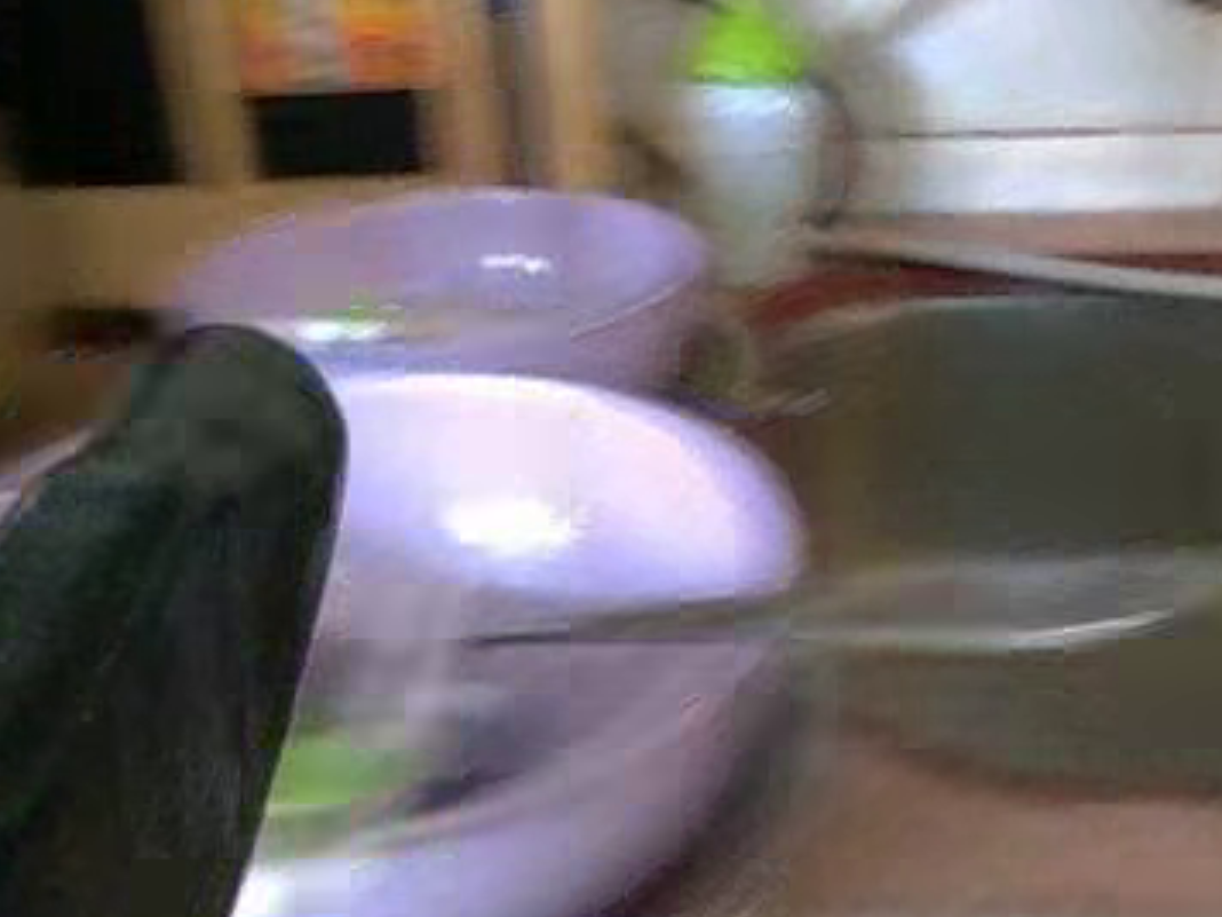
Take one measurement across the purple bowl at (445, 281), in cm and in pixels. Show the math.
Actual size ≈ 14.6 cm
Endpoints: (192, 267), (706, 297)
Apparent size = sqrt((706 - 192)^2 + (297 - 267)^2) = 515 px
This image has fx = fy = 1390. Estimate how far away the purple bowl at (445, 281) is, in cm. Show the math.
Distance from the camera = focal length * actual size / apparent size = 1390 * 14.6 / 515 = 39.4 cm
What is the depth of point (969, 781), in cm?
27.1
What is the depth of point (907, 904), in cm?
23.9
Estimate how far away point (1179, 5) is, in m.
0.610
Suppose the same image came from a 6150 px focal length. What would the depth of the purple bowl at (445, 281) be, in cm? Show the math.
Distance from the camera = focal length * actual size / apparent size = 6150 * 14.6 / 515 = 174.3 cm
